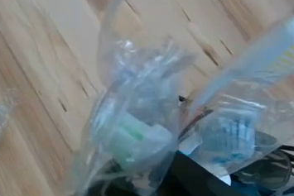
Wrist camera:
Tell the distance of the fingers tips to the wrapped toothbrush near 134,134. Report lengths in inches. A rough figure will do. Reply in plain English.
Measured at the fingertips, my distance to the wrapped toothbrush near 134,134 is 1in.

